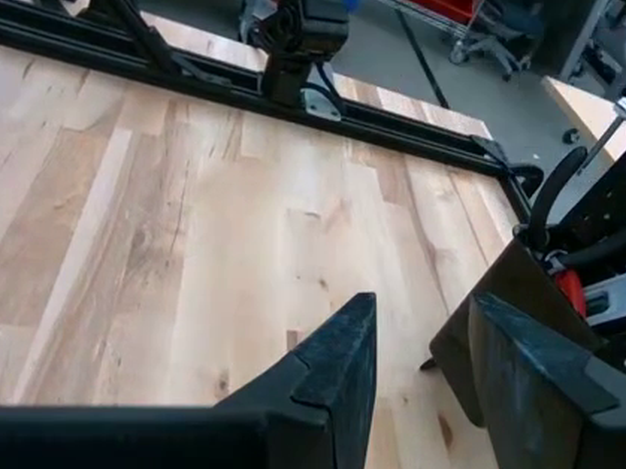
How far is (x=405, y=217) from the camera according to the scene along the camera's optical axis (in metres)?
0.594

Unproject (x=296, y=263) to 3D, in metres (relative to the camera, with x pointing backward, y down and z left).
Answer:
(-0.483, 0.028, 0.014)

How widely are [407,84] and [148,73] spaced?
8.015 ft

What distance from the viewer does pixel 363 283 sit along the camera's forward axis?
493 millimetres

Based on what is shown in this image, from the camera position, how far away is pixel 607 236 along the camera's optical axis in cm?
30.1

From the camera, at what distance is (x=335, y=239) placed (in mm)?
524

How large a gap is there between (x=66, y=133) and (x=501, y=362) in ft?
1.706

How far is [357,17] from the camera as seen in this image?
3.338 metres

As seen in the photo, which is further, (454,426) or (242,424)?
(454,426)

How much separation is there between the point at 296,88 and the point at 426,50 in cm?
300.8

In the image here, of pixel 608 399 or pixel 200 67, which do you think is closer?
pixel 608 399

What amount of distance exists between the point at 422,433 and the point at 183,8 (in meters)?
2.571

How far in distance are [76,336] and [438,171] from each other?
1.688 ft

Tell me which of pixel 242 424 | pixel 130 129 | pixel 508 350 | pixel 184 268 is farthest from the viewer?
pixel 130 129

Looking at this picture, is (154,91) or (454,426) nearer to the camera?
(454,426)

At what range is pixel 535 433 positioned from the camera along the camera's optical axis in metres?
0.068

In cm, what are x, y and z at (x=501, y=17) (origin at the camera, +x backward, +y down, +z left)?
(-320.6, -152.7, -131.7)

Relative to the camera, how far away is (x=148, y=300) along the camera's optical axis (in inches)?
15.93

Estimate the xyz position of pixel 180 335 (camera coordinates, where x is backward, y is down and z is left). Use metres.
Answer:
(-0.392, 0.078, 0.101)

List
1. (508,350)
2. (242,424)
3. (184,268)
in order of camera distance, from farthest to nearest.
1. (184,268)
2. (508,350)
3. (242,424)

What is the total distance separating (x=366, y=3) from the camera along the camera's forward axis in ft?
11.751

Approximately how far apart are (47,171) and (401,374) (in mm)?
367

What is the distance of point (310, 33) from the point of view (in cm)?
55.8
